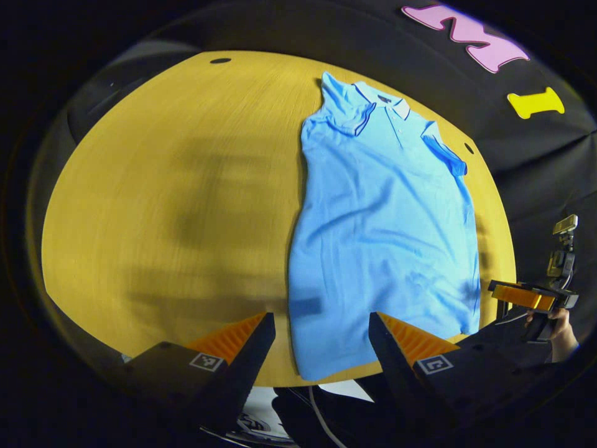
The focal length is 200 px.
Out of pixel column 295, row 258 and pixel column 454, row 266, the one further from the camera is pixel column 454, row 266.
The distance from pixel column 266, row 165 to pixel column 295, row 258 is 12.5 cm.
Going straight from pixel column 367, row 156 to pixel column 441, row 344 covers 27.6 cm.
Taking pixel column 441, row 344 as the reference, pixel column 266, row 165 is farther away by 15.5 cm.
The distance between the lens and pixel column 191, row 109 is 22.4 cm.
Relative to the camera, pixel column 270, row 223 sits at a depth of 20.0 cm.
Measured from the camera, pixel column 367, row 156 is 26.6 cm away.
